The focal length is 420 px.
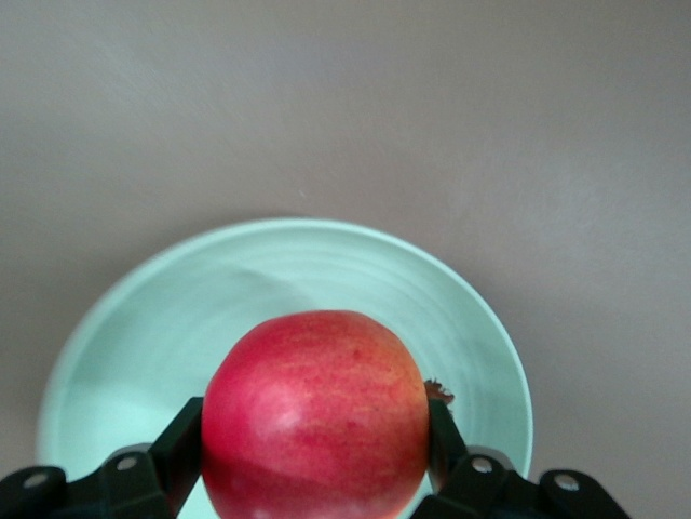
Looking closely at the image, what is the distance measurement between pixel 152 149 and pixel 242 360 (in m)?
0.119

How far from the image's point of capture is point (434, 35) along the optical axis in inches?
7.70

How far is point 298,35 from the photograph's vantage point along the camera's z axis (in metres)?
0.190

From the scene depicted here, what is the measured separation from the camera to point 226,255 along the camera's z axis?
185 millimetres

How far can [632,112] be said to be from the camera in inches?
8.29

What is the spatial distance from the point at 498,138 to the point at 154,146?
0.540ft

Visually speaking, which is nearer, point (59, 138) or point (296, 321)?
point (296, 321)

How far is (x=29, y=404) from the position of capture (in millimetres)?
207

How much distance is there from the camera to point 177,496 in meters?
0.122

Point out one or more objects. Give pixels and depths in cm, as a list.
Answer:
- mint plate (130, 323): 18.6 cm
- pomegranate (315, 412): 11.7 cm

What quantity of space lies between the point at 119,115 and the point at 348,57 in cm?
10.8

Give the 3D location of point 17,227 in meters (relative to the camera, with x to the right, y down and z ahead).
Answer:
(-0.154, -0.016, 0.193)

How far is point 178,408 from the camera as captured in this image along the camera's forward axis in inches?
8.01

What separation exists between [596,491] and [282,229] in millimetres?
139

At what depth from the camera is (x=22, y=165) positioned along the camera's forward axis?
0.618ft

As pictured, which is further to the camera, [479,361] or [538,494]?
[479,361]

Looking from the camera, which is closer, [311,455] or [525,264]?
[311,455]

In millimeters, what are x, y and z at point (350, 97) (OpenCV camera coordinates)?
(1, -77, 197)
